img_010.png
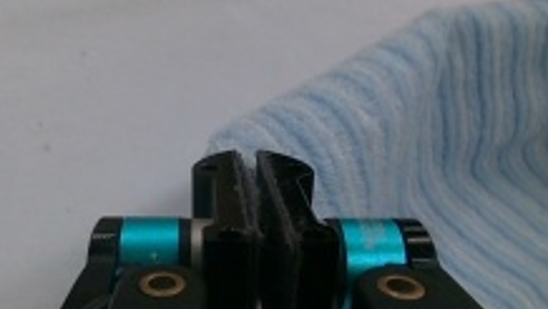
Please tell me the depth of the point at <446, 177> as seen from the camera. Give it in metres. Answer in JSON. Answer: {"value_m": 0.241}
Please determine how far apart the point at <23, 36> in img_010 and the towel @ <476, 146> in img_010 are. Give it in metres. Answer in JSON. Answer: {"value_m": 0.201}
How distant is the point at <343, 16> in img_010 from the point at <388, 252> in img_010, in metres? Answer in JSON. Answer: {"value_m": 0.292}
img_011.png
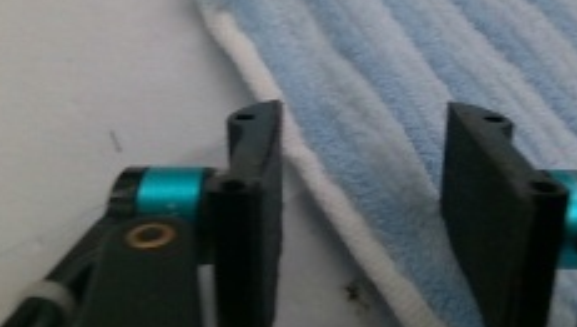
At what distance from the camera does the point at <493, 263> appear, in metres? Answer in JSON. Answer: {"value_m": 0.077}
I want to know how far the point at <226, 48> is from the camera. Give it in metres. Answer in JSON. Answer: {"value_m": 0.127}
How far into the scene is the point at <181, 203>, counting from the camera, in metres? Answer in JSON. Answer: {"value_m": 0.075}
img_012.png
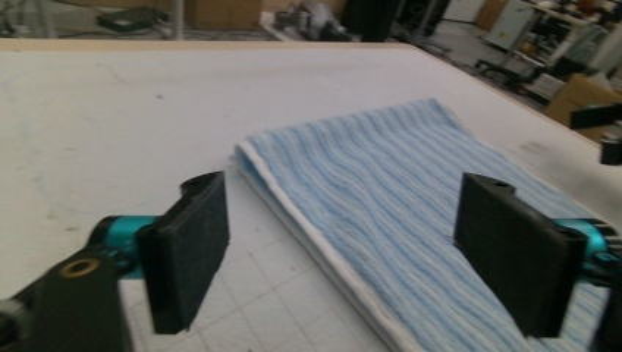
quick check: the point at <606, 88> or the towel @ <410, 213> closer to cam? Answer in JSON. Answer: {"value": "towel @ <410, 213>"}
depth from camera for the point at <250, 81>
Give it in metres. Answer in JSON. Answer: {"value_m": 0.331}
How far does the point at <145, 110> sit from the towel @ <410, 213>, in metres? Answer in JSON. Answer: {"value_m": 0.216}
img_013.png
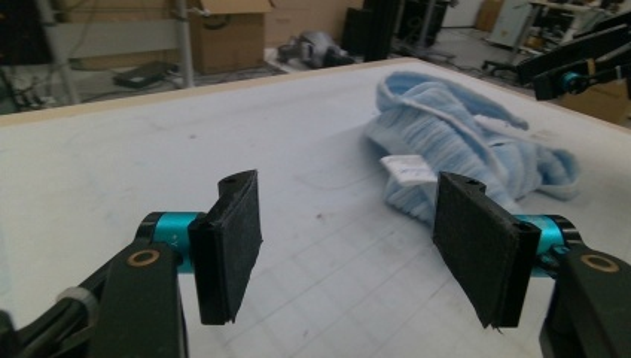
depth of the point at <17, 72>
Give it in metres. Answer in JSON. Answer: {"value_m": 1.641}
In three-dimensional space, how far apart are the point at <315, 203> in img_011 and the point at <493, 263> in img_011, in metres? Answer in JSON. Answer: {"value_m": 0.035}
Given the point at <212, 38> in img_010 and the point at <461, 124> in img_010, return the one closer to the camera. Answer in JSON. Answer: {"value": "point at <461, 124> in img_010"}
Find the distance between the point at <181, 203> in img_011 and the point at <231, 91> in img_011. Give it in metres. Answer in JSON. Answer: {"value_m": 0.053}
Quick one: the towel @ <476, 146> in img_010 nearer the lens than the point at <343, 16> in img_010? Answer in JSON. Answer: {"value": true}
